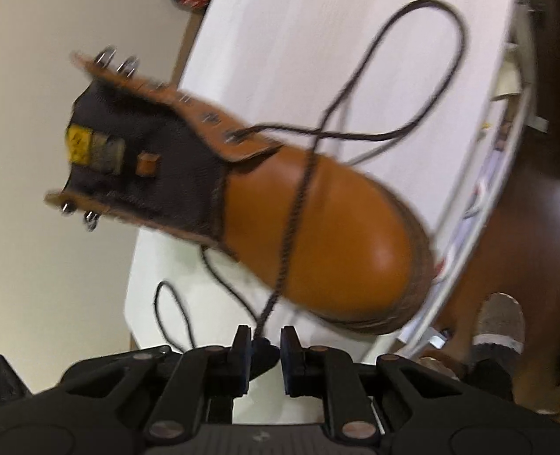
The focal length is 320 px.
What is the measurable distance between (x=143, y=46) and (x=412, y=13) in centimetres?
162.3

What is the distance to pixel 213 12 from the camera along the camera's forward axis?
0.382 meters

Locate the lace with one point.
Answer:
(297, 207)

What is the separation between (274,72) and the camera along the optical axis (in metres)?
0.300

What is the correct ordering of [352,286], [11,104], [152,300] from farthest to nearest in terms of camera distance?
[11,104] > [152,300] > [352,286]

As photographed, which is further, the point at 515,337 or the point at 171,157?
the point at 515,337

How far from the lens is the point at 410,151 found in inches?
7.98

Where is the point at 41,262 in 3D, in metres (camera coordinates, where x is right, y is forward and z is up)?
(-1.226, 1.364, -0.156)

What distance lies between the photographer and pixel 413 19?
19.9 cm

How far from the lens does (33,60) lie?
1.039 meters

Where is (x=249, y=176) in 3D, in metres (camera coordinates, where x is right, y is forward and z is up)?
(-0.017, 0.183, 0.029)

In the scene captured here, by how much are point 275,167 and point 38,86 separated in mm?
1567

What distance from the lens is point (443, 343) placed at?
0.685 m

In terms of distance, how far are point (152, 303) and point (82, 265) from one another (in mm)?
1403

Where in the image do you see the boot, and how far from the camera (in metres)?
(318, 234), 0.170 metres

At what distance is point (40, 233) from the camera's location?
1.325 metres

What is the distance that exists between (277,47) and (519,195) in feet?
2.130

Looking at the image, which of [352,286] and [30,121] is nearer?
[352,286]

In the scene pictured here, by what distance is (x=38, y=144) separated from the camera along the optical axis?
3.934ft
